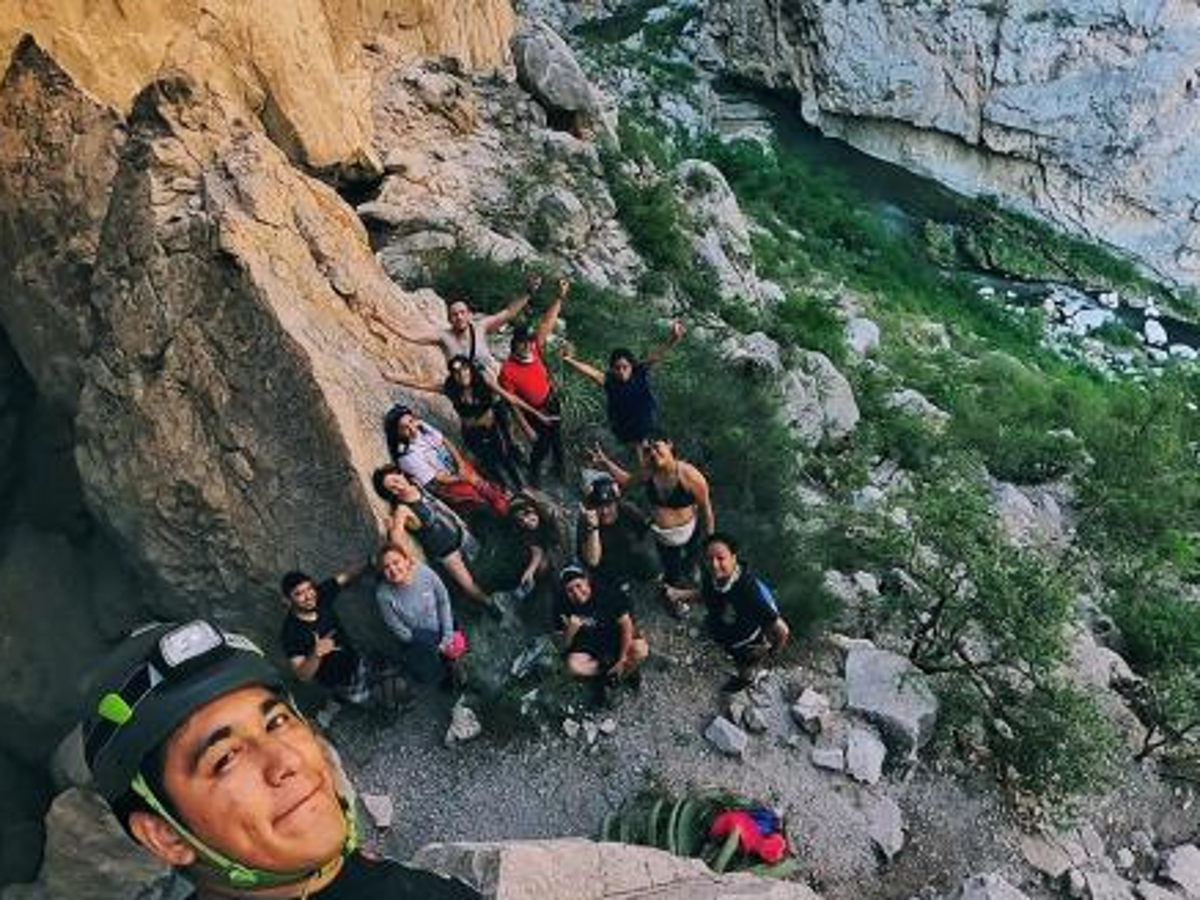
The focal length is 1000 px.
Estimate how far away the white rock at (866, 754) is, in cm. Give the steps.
Endpoints: (865, 724), (865, 785)
True size ≈ 33.7 cm
Apparent size = 785 − 724 = 61 px
Distance from the camera = focal length × true size / apparent size = 1000 × 33.7 / 61 = 552.5 cm
